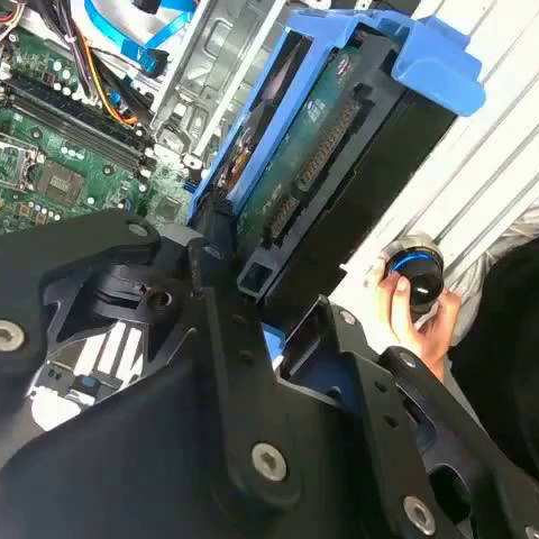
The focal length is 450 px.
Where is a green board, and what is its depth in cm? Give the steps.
Location: (326, 112)
Edge pixels: (244, 257), (358, 56)
Size in the image = sqrt((358 - 244)**2 + (257 - 56)**2) = 231 px
Actual size ~ 5.9 cm
Distance = focal length * actual size / size in the image = 450 * 5.9 / 231 = 11.5 cm
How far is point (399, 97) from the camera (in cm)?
9.9
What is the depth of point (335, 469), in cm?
7.4
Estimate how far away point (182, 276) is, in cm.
11.4
